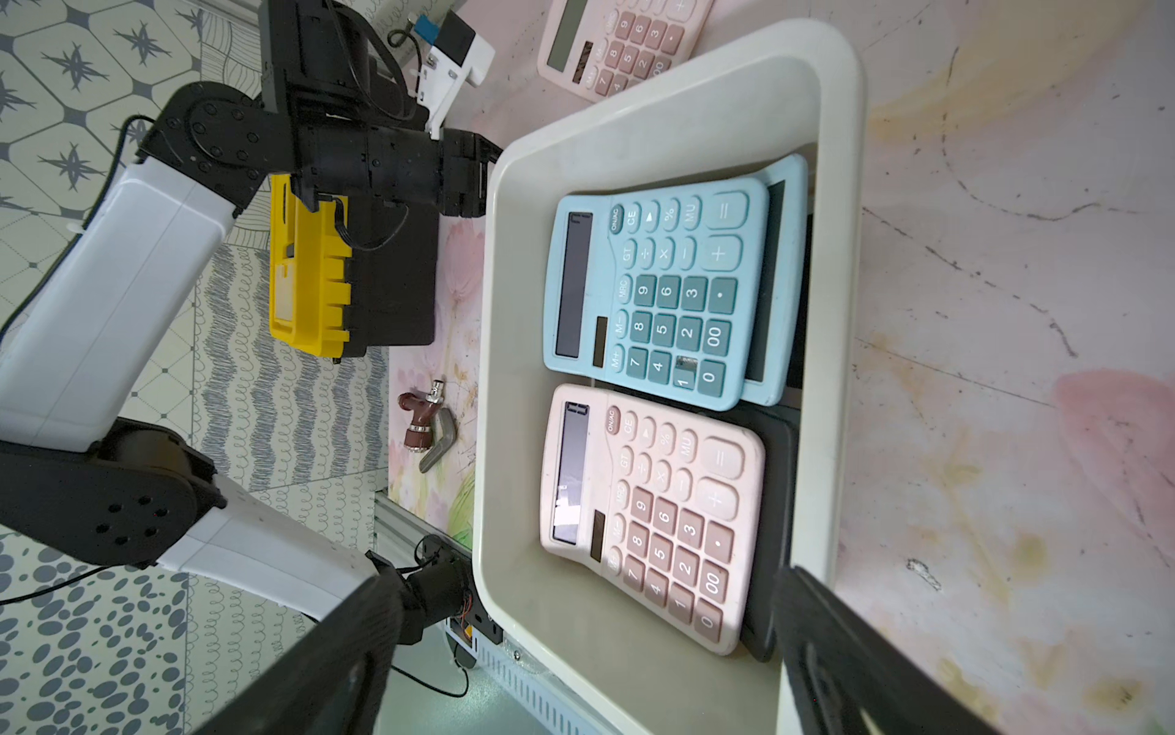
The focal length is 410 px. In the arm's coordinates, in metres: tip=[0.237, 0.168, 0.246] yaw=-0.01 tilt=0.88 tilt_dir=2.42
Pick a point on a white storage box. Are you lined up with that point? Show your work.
White storage box: at (846, 318)
Spot straight below the gripper: (785, 486)
Offset right in the picture ≈ 0.038 m
Offset up in the picture ≈ 0.066 m
Picture right, in the arm's axes = (cos(yaw), sin(yaw)) = (cos(-0.01), sin(-0.01)) = (1.000, -0.010)
Picture up, in the arm's axes = (-sin(yaw), cos(yaw)) = (0.010, 1.000)
Move = offset right * picture right + offset up * picture up = 0.038 * (1.000, -0.010) + 0.066 * (0.010, 1.000) = (0.039, 0.066) m
Goal = tip + move = (0.237, 0.168) + (0.039, 0.066) = (0.276, 0.234) m
Distance to move = sqrt(0.039^2 + 0.066^2) = 0.077 m
Lined up (within 0.02 m)? 0.077 >= 0.02, so no
